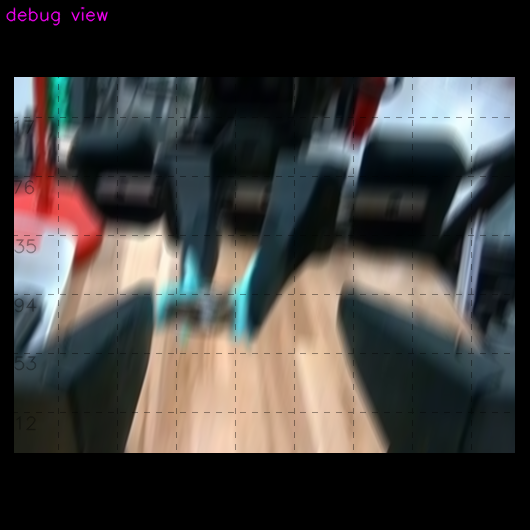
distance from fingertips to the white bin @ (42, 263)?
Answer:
~0.379 metres
